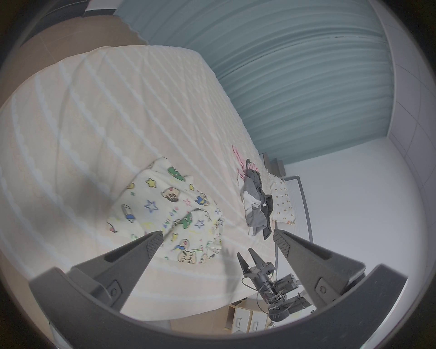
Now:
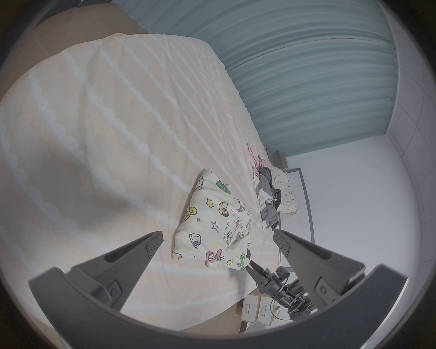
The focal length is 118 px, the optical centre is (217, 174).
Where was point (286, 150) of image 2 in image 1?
[284, 157]
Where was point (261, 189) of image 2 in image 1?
[246, 192]
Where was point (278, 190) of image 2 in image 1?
[270, 196]
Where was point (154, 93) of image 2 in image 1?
[122, 92]
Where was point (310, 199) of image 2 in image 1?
[309, 207]
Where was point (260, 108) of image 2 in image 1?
[254, 114]
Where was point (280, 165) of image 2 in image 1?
[278, 173]
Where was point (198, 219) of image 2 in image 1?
[132, 193]
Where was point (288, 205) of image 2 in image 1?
[285, 214]
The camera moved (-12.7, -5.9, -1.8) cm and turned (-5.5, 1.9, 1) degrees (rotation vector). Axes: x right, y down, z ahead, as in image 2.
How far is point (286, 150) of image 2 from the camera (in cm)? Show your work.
In image 1: (284, 157)
Lens distortion: too large to triangulate
Depth by eye ≈ 187.6 cm
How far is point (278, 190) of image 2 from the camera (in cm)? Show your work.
In image 1: (270, 196)
Lens distortion: too large to triangulate
Depth by eye ≈ 90.9 cm
